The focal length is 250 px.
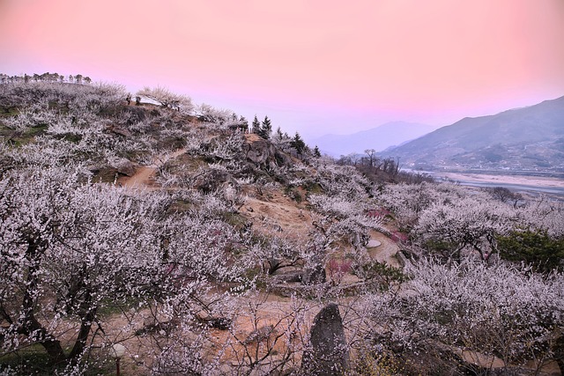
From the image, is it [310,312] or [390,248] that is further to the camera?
[390,248]

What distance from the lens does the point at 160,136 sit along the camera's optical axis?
115 ft

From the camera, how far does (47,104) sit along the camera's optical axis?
1241 inches

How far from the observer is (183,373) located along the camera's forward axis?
5309mm

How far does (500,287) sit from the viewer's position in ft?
28.9

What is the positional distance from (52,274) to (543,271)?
63.1 ft

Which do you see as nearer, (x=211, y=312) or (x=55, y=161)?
(x=211, y=312)

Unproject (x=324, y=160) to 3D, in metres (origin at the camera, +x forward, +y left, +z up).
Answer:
(54.28, -9.37, 5.99)

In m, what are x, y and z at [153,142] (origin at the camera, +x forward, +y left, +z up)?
(32.50, 16.84, 6.02)

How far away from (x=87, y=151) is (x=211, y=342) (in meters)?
25.1

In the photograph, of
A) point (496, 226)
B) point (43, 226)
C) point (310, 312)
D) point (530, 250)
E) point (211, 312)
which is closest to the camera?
point (43, 226)

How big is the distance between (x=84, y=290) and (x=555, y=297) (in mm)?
13537

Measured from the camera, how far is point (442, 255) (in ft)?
54.9

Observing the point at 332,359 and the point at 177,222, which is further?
the point at 177,222

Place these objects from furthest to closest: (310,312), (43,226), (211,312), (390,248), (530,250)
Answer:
(390,248)
(530,250)
(310,312)
(211,312)
(43,226)

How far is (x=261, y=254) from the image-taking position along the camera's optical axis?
48.4 feet

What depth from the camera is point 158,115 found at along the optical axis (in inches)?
1583

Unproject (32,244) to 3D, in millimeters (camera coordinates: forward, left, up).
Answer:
(5078, 5126, -1157)

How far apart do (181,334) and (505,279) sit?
1140 centimetres

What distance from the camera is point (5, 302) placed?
6133 mm

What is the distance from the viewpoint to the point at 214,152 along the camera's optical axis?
3094cm

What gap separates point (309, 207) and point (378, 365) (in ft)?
75.0

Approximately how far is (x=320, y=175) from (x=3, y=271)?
36.3 meters
